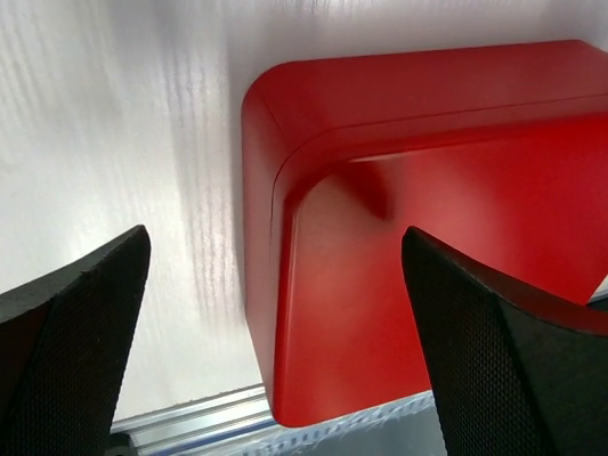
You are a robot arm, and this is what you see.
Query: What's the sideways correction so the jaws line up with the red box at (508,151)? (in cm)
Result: 8 cm right
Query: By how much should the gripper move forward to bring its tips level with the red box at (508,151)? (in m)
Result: 0.02 m
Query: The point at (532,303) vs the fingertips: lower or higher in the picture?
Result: lower
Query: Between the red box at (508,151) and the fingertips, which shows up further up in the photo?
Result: the red box at (508,151)
